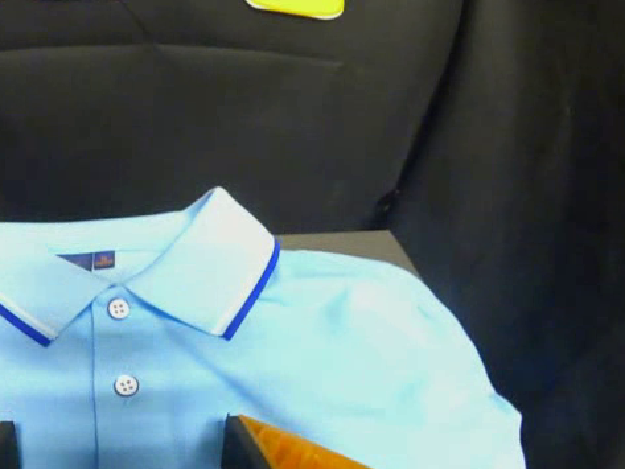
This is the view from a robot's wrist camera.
i need the depth for the point at (345, 4)
Report lengths in cm. Digits only. -> 57.1
How far do you reckon the dark worktop at (349, 243) is from the point at (476, 227), in cm? Digits only. -> 54.0
How far is the point at (82, 165) located from the point at (389, 218), in cm? Digits only. -> 59.1
Estimate the distance between the camera and the dark worktop at (349, 243). Report lengths in cm. Digits only. -> 28.4
Work out how far the point at (321, 130) is from the camera's viewpoint. Report lengths in cm. Digits only. -> 70.2
Please report the distance between the lens and the point at (476, 227). Report lengths in cm. Digits only. -> 74.6
